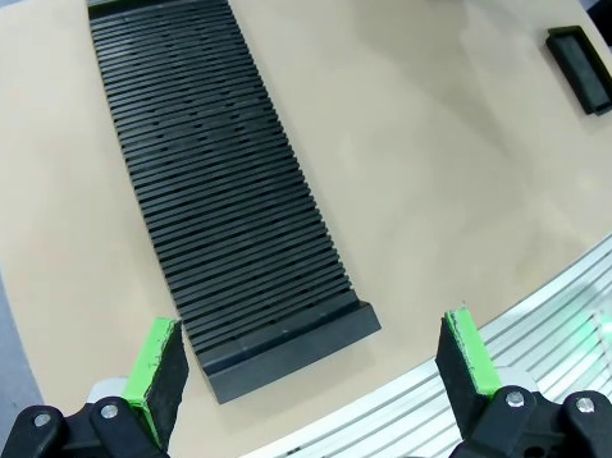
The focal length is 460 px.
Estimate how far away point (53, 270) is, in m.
0.41
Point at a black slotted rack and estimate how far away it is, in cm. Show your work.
Position in the image: (219, 151)
Opposite edges: (138, 204), (287, 138)
Size in pixels = √((287 − 138)² + (204 − 138)²) = 163 px
True size ≈ 17.7 cm
Depth = focal length × true size / size in pixels = 460 × 17.7 / 163 = 50.0 cm
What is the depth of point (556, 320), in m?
0.78
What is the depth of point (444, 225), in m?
0.58
